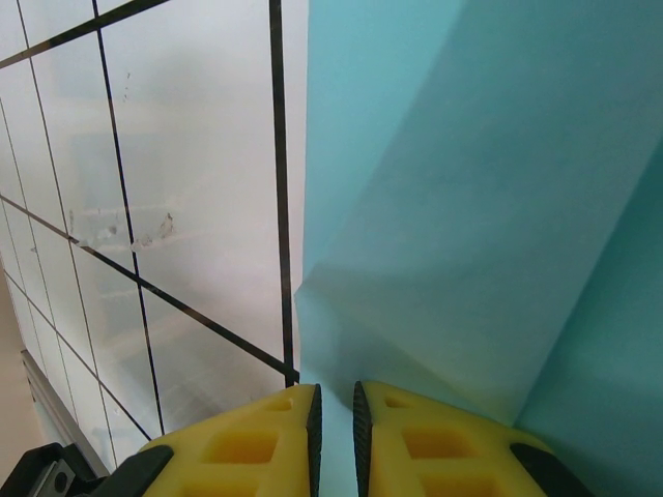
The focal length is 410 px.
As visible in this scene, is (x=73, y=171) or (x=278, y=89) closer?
(x=278, y=89)

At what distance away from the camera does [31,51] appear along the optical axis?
20.8cm

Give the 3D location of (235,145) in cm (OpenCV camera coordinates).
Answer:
(-2.5, -2.8, 10.6)

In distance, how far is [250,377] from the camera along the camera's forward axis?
0.424ft

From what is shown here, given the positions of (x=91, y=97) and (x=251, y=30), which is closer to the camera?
(x=251, y=30)

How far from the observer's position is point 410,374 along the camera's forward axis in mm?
83

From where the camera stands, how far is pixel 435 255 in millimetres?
73

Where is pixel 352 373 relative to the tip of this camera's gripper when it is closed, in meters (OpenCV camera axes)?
(0.003, -0.006, 0.002)

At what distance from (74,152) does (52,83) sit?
0.115ft

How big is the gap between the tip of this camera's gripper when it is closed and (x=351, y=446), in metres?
0.017

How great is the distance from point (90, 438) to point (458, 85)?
41.3cm

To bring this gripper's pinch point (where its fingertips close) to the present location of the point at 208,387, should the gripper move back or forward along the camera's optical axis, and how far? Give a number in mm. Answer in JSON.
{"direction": "forward", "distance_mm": 60}

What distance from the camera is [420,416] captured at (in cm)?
7.2

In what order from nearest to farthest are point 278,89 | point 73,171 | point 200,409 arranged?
point 278,89
point 200,409
point 73,171

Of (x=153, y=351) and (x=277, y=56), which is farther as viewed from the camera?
(x=153, y=351)

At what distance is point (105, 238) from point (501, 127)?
0.192 metres

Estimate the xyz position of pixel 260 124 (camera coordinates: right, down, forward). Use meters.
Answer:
(-0.017, -0.031, 0.098)

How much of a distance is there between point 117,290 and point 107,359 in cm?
7.2

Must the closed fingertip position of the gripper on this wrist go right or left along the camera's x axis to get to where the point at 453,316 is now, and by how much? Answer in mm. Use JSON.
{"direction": "right", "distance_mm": 20}

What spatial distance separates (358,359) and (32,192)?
11.57 inches

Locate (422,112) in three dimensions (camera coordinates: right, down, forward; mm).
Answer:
(15, -24, 68)

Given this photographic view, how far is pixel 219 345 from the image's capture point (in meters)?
0.139

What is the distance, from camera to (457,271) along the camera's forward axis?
7.1 cm

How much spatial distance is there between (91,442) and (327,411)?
34.7 centimetres

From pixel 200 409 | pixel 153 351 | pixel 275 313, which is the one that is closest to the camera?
pixel 275 313

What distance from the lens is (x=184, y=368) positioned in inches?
6.48

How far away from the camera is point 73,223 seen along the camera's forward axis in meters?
0.228
